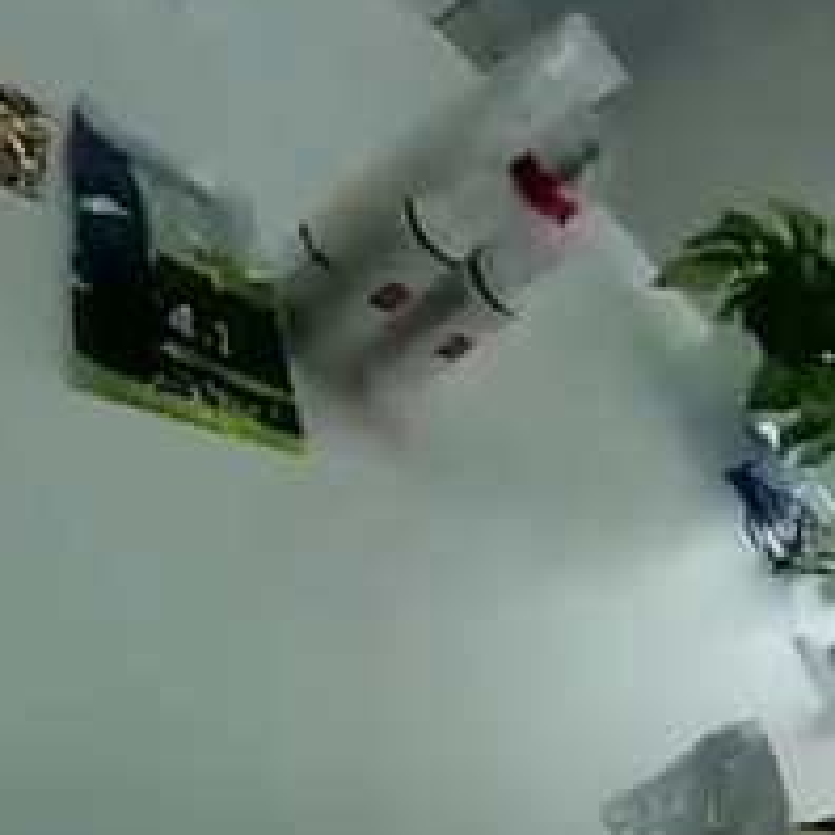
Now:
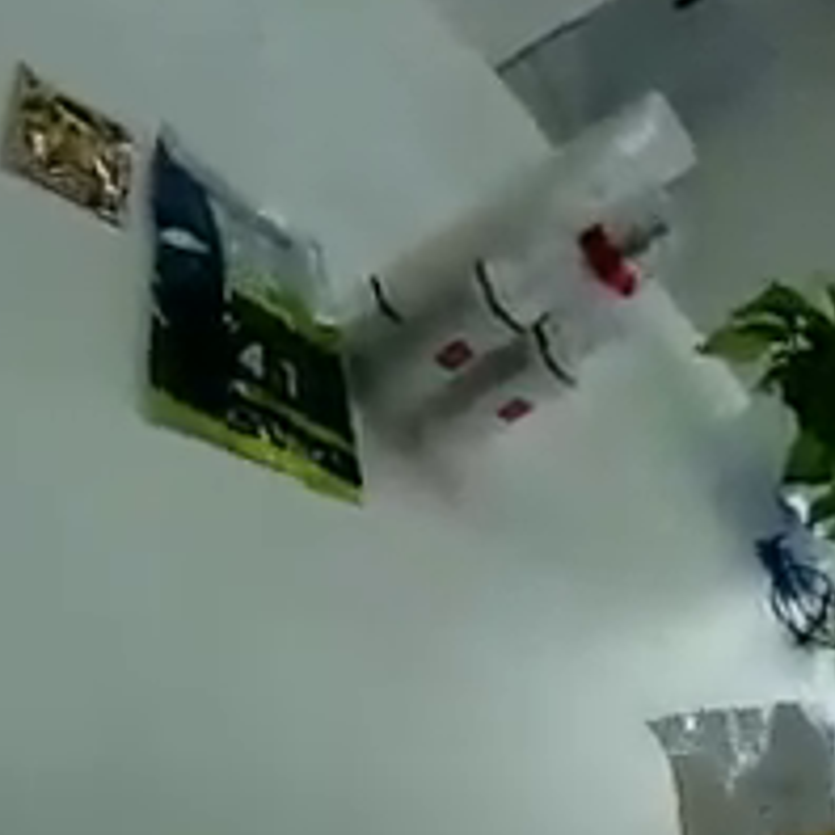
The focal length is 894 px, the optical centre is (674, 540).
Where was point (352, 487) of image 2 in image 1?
[292, 438]
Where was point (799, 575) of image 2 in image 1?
[773, 502]
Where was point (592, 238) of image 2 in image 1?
[523, 166]
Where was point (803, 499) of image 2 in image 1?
[773, 426]
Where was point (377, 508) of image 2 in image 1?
[320, 457]
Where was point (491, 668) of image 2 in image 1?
[452, 613]
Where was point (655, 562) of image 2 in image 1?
[622, 497]
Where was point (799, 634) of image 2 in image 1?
[776, 560]
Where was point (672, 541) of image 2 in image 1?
[637, 474]
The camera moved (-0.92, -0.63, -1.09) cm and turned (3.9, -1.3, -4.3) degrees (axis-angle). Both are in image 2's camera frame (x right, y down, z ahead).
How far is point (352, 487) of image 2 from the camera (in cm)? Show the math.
Same point in image 1: (292, 438)
Lens distortion: too large to triangulate
Estimated depth ≈ 34.6 cm
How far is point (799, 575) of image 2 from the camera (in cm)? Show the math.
Same point in image 1: (773, 502)
Lens distortion: small
Without the rotation = (773, 502) rotated by (-3.9, 1.3, 4.3) degrees = (794, 571)
Shift in x = 794 − 799 = -5 px, too small to triangulate
Estimated depth ≈ 118.9 cm
